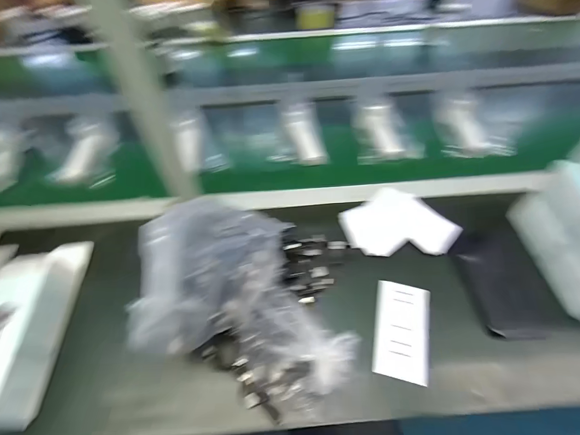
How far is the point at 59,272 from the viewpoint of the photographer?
0.392 m

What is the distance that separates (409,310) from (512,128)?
50.7 cm

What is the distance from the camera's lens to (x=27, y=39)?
4.064 feet

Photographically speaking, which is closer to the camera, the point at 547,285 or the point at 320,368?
the point at 320,368

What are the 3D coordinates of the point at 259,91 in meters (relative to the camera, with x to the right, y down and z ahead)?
(-0.082, -0.344, 0.806)

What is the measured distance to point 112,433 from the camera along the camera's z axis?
338 millimetres

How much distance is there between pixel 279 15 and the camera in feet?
3.982

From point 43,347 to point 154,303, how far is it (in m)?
0.198

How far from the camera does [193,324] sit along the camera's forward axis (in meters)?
0.325

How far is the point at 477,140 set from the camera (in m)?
0.593

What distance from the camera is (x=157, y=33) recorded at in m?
1.003

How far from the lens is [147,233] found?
255 millimetres

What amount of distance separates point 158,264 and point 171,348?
0.359ft

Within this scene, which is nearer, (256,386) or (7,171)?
(256,386)

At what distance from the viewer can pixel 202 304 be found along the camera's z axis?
32.6cm

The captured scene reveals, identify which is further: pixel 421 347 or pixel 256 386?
pixel 421 347

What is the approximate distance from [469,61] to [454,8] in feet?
1.034

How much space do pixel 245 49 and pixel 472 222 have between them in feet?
3.369

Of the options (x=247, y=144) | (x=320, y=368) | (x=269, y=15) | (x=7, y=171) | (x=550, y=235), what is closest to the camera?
(x=320, y=368)

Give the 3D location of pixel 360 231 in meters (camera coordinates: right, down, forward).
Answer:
(0.108, 0.022, 0.452)

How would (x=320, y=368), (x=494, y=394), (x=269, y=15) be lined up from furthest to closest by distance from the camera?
(x=269, y=15), (x=494, y=394), (x=320, y=368)

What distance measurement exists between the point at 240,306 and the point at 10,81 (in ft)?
5.146

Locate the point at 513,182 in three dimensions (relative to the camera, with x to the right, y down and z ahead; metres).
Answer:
(0.334, -0.052, 0.441)
